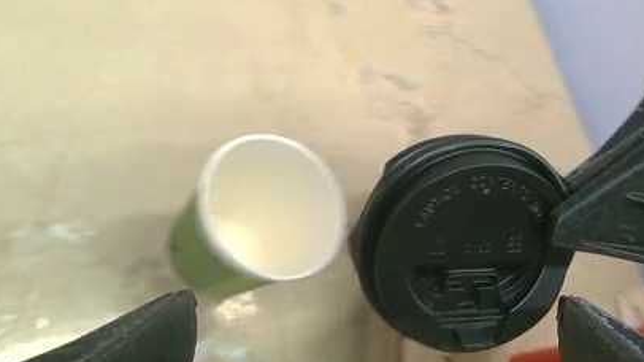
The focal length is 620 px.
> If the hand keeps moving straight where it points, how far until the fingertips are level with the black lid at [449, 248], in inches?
2.4 inches
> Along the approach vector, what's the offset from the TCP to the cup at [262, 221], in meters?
0.166 meters
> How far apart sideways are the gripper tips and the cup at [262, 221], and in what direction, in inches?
left: 3.2 inches
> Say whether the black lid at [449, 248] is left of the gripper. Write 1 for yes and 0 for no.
0
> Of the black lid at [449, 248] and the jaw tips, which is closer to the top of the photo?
the black lid at [449, 248]
